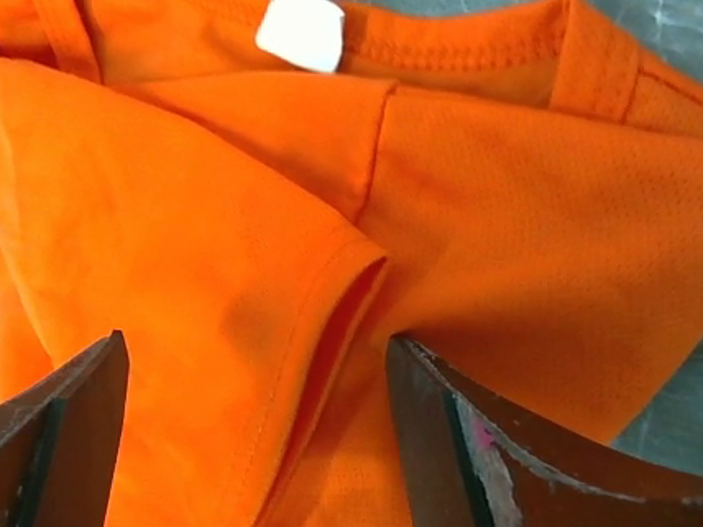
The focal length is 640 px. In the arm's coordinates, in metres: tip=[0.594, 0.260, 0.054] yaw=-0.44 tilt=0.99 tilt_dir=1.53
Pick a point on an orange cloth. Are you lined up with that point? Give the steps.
Orange cloth: pixel (506, 187)
Where the gripper would land if lowered straight down: (272, 350)
Gap right in the picture ≈ 0.052 m
Gap up in the picture ≈ 0.037 m
Picture right, in the arm's axes = (cos(yaw), sin(yaw)) = (cos(-0.44), sin(-0.44)) = (0.905, -0.426)
Picture up, in the arm's axes = (-sin(yaw), cos(yaw)) = (0.426, 0.905)
Move = gap right * picture right + gap up * picture up = 0.052 * (0.905, -0.426) + 0.037 * (0.426, 0.905) = (0.063, 0.011) m
New position = tip + move = (0.594, 0.260) + (0.063, 0.011) = (0.657, 0.271) m
Length of the move = sqrt(0.063^2 + 0.011^2) = 0.064 m
Lined up (within 0.02 m)? 0.064 >= 0.02, so no
